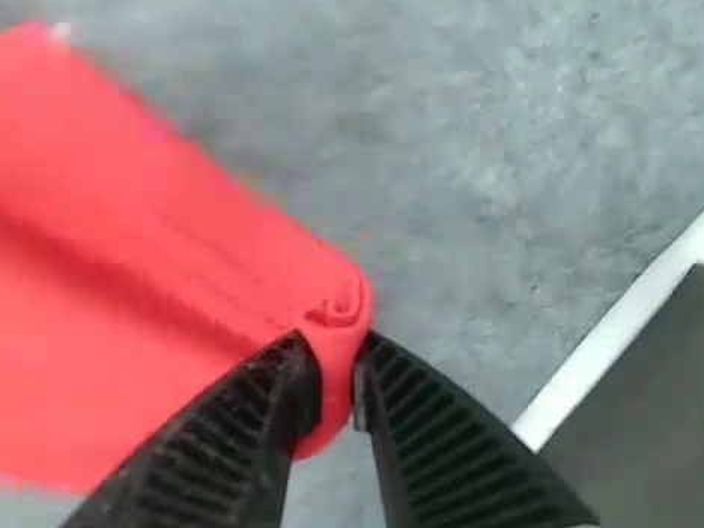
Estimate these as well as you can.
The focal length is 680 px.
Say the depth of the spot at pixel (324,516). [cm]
That's 20.6 cm.

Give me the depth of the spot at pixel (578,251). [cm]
Its depth is about 17.8 cm.

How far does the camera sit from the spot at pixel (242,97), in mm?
The depth is 163 mm.

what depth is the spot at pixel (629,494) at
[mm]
The spot at pixel (629,494) sits about 161 mm away.

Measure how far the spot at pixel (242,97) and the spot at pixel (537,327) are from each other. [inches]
Roughly 3.9 in in a straight line.

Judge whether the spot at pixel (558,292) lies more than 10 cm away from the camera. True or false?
True

